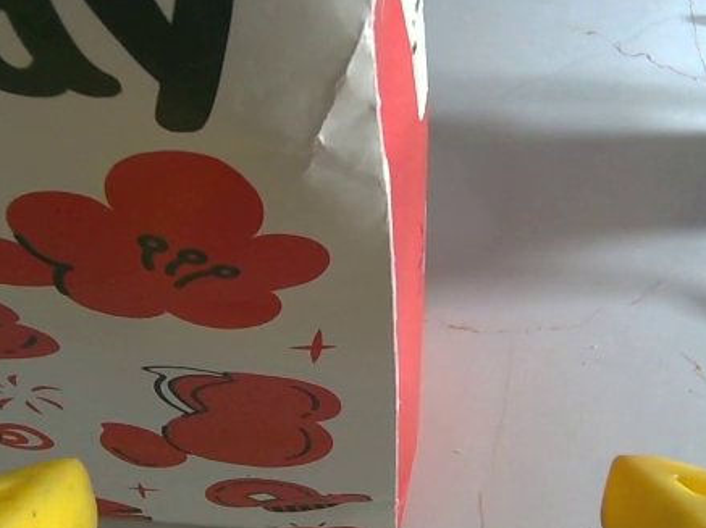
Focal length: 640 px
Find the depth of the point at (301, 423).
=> 141 millimeters
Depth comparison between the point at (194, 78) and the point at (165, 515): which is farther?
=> the point at (165, 515)
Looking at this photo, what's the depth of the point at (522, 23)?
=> 442 millimeters
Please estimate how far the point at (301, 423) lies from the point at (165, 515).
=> 113 millimeters
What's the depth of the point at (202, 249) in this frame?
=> 85 millimeters
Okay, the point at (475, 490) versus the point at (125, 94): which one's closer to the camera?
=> the point at (125, 94)
